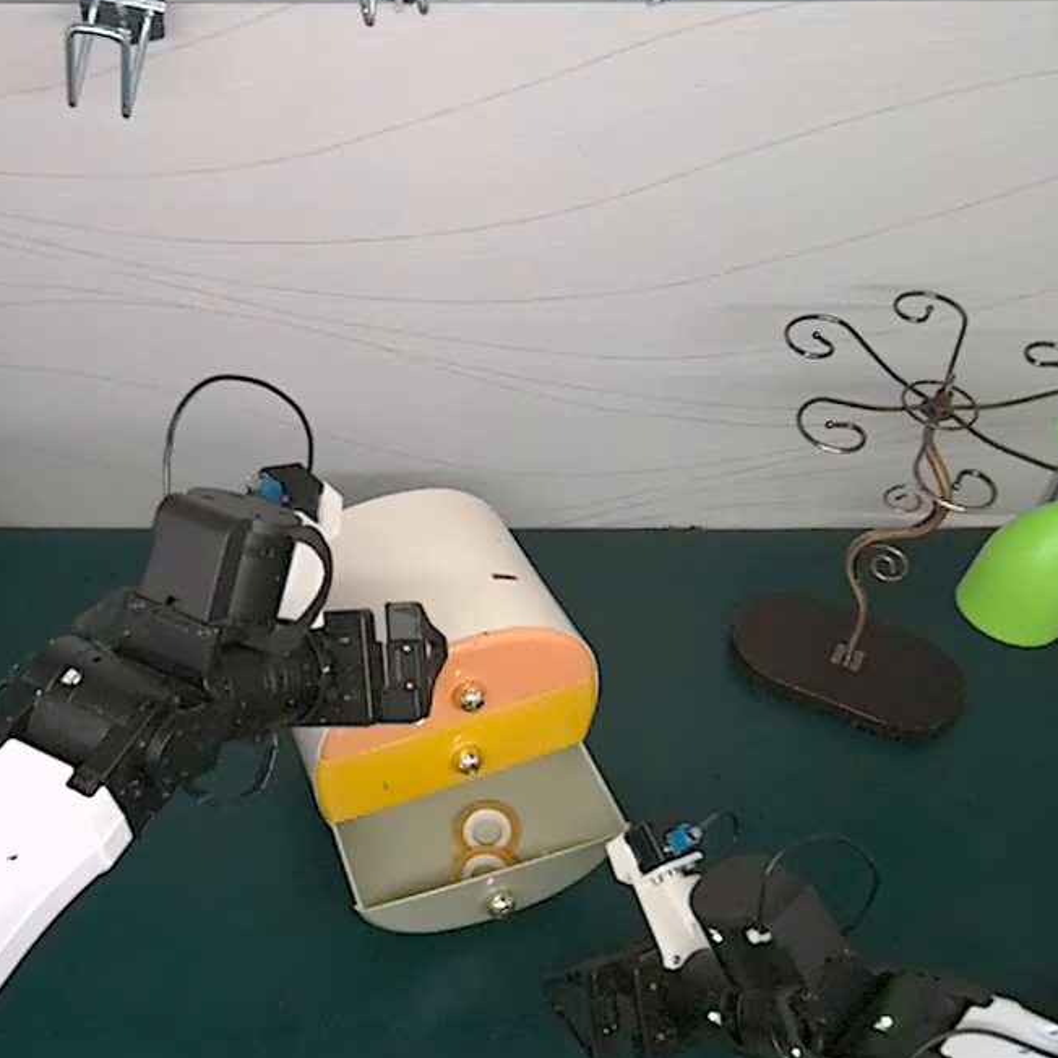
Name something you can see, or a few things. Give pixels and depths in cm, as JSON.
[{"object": "yellow middle drawer", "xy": [362, 779], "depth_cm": 89.6}, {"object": "brown metal cup stand", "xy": [854, 666], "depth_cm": 111.4}, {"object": "green plastic goblet", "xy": [1026, 588], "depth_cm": 88.8}]
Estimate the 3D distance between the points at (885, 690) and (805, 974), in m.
0.515
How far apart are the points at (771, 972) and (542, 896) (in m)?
0.300
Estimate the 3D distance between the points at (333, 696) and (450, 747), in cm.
25.3
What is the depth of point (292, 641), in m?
0.640
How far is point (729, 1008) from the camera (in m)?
0.710
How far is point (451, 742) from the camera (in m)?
0.900
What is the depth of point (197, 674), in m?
0.551
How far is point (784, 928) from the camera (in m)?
0.637
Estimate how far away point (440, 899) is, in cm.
87.4
